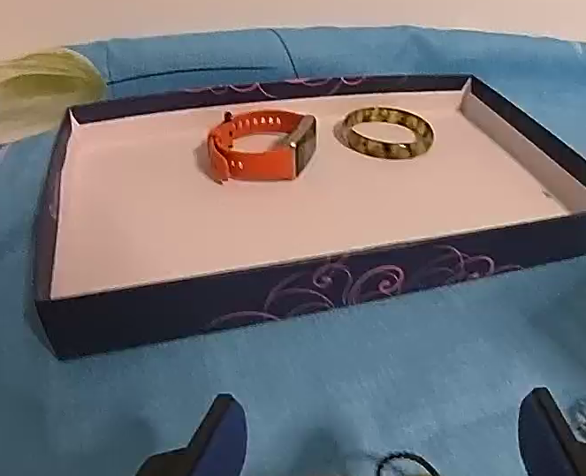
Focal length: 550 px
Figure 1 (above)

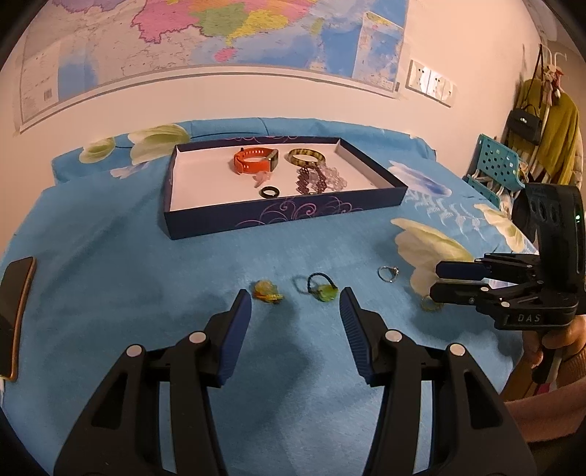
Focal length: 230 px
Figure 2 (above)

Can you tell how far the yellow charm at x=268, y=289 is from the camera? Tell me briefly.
The yellow charm at x=268, y=289 sits 16.1 centimeters from the camera.
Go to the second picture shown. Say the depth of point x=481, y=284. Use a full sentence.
Seen from the camera, point x=481, y=284 lies at a depth of 13.2 centimeters.
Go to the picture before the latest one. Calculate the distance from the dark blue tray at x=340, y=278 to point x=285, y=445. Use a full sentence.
The 3D distance between the dark blue tray at x=340, y=278 and point x=285, y=445 comes to 7.3 centimeters.
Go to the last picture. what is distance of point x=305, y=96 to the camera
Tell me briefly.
The camera is separated from point x=305, y=96 by 40.7 centimeters.
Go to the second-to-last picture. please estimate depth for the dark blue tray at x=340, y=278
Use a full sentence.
From the lens, the dark blue tray at x=340, y=278 is about 22.1 centimeters away.
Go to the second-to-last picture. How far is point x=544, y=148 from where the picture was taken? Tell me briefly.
From the lens, point x=544, y=148 is about 32.5 centimeters away.
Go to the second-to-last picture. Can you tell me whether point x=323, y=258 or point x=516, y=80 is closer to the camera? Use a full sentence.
Comparing point x=323, y=258 and point x=516, y=80, the smaller distance from the camera belongs to point x=323, y=258.
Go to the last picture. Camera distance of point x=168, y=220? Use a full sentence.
The distance from the camera to point x=168, y=220 comes out to 17.6 centimeters.
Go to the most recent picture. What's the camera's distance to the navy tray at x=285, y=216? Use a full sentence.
The picture puts the navy tray at x=285, y=216 at a depth of 22.8 centimeters.
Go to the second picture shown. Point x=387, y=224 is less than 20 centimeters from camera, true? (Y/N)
N
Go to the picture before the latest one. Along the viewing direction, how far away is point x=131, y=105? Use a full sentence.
From where the picture was taken, point x=131, y=105 is about 33.9 centimeters away.
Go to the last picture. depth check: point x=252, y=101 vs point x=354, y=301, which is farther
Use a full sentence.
Measured from the camera, the farther of point x=252, y=101 and point x=354, y=301 is point x=252, y=101.
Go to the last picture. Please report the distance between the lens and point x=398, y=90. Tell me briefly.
In camera coordinates, point x=398, y=90 has a depth of 45.5 centimeters.
